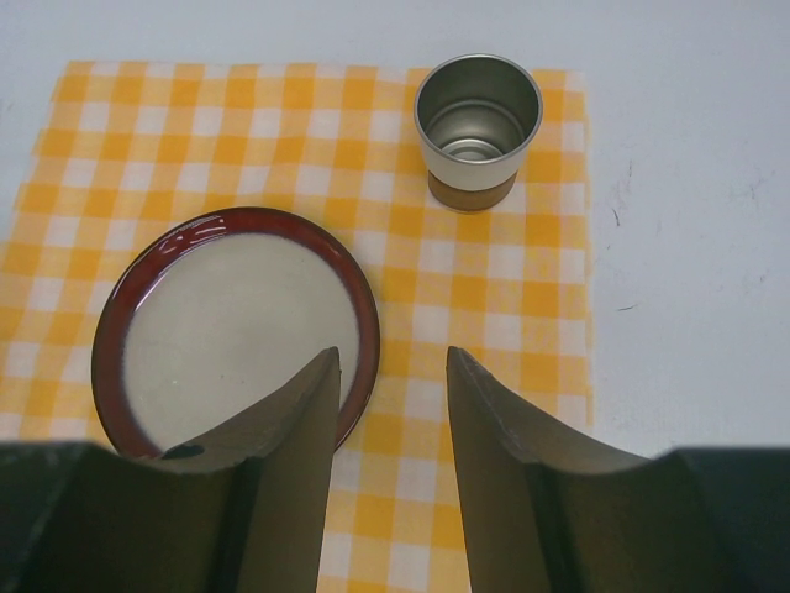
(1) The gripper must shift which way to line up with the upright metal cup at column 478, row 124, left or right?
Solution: Looks like right.
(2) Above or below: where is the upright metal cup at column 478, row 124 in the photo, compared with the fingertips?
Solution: The upright metal cup at column 478, row 124 appears above the fingertips in the photo.
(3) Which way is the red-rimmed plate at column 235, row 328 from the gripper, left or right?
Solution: It's left for the red-rimmed plate at column 235, row 328.
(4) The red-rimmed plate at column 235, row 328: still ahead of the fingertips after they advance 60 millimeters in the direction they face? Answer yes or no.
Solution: Yes.
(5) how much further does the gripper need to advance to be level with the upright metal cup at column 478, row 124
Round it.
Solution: I'd say 24 centimeters.
